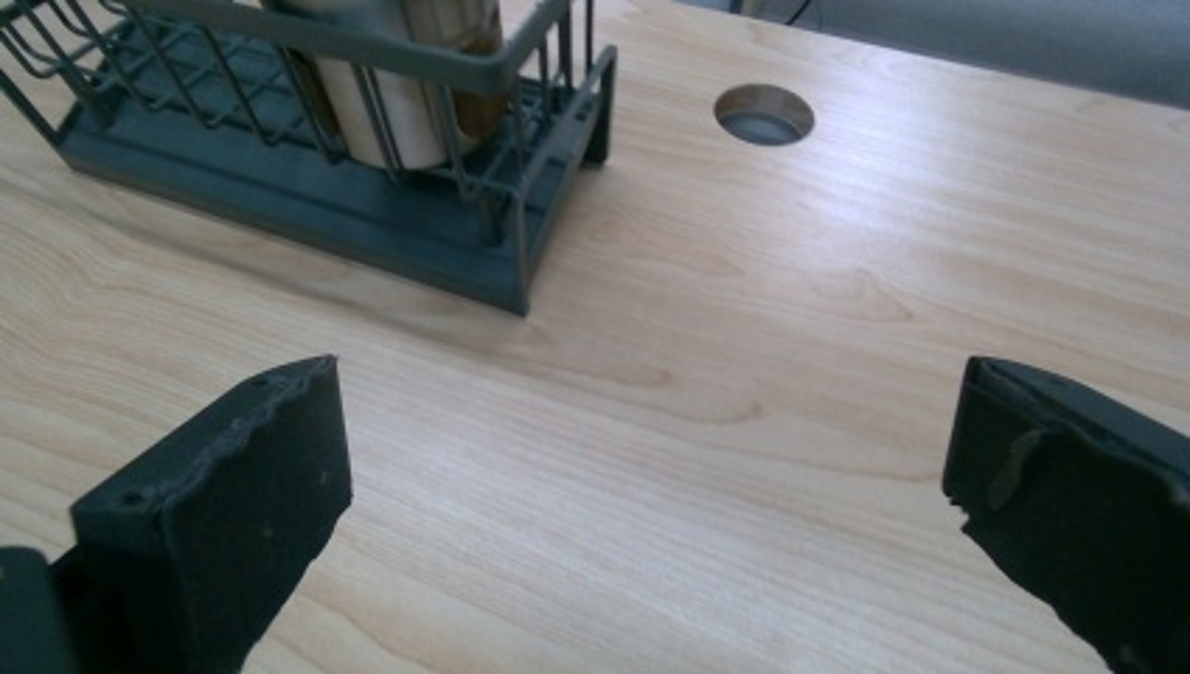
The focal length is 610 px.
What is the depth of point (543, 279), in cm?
24.4
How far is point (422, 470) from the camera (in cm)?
20.0
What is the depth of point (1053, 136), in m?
0.30
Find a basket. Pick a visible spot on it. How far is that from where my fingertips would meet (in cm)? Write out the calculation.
Where the fingertips would meet: at (642, 372), depth ≈ 11.2 cm
Basket: at (192, 124), depth ≈ 26.3 cm
Ahead = object depth - fingertip depth = 26.3 - 11.2 = 15.1 cm
Right of the fingertips ≈ -18.3 cm
Down from the fingertips ≈ -9.8 cm
Total distance = √(ahead² + right² + down²) = √(15.1² + (-18.3)² + (-9.8)²) = 25.7 cm
